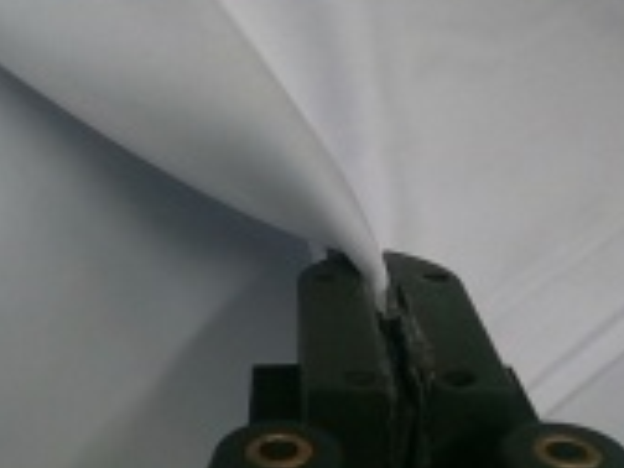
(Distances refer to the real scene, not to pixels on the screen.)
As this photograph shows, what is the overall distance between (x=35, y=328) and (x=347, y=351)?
0.054 metres

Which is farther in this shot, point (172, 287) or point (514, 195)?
point (514, 195)

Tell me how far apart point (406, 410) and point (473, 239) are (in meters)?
0.065

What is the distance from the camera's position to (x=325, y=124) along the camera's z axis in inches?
5.89

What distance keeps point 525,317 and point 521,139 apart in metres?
0.040

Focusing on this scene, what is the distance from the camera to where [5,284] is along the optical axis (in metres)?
0.119

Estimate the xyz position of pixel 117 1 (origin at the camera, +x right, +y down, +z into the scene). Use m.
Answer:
(-0.034, -0.040, 0.141)

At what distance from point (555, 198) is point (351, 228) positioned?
0.059 meters

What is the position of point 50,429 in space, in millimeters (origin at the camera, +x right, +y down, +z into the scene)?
(-36, 27, 109)

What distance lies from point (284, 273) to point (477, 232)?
45 mm

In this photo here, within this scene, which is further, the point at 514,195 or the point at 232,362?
the point at 514,195

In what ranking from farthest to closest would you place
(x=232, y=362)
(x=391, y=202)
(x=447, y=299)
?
1. (x=391, y=202)
2. (x=232, y=362)
3. (x=447, y=299)

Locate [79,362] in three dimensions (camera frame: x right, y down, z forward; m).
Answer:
(-0.034, 0.019, 0.116)

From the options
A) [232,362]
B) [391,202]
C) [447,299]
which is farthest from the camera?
[391,202]

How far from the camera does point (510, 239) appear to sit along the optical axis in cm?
14.8

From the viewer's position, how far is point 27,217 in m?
0.126

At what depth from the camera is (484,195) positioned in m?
0.152

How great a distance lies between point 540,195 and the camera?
0.155m

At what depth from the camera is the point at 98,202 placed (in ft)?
0.427

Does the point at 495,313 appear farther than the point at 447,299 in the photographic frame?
Yes

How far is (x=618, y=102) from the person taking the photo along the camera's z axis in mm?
175

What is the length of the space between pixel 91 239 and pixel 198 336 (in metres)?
0.023

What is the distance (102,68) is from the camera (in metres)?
0.128
